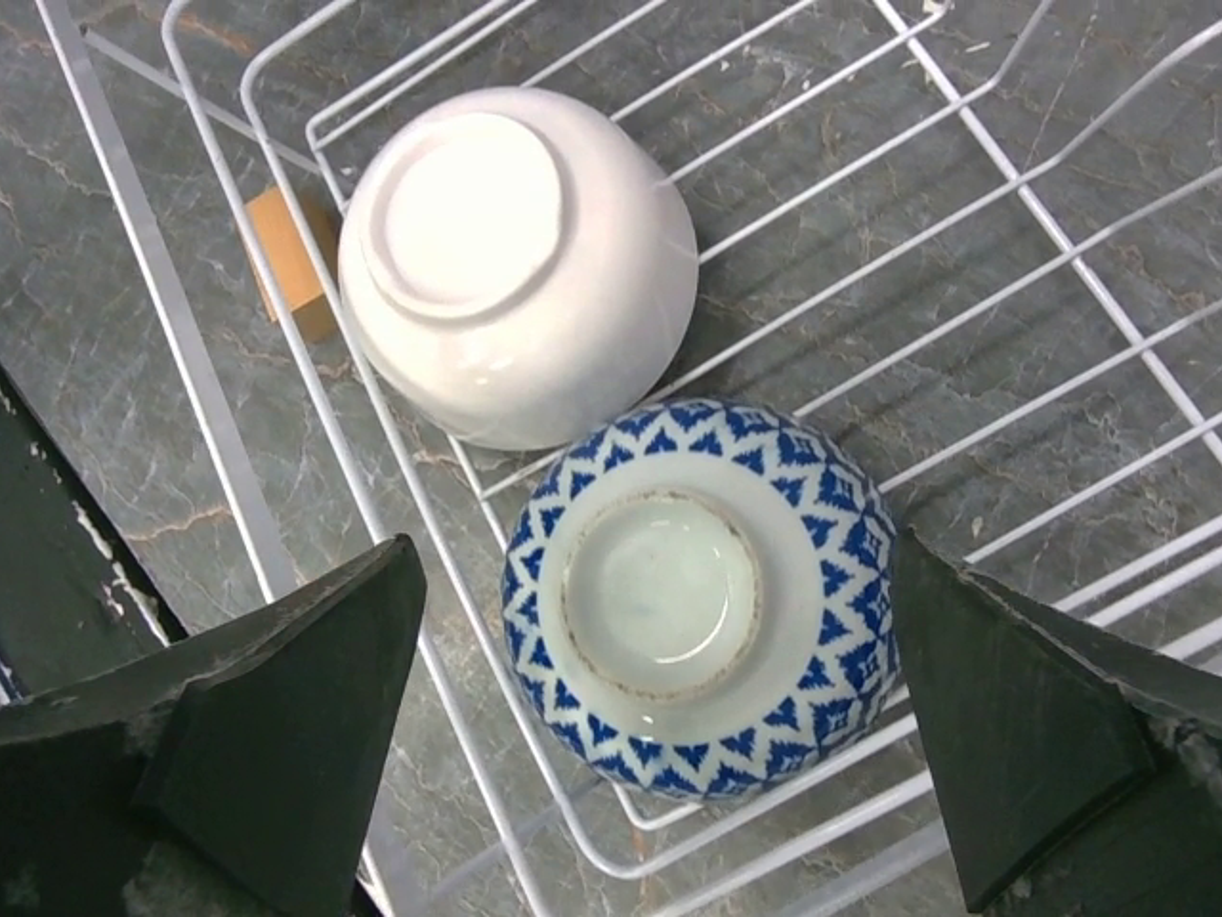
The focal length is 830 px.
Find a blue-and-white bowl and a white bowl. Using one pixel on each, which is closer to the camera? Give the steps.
Blue-and-white bowl: pixel (697, 572), depth ≈ 18.6 cm
White bowl: pixel (516, 237), depth ≈ 21.6 cm
Compare the depths: 18.6 < 21.6
Answer: blue-and-white bowl
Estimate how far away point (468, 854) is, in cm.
26.6
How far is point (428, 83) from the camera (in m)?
0.325
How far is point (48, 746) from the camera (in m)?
0.059
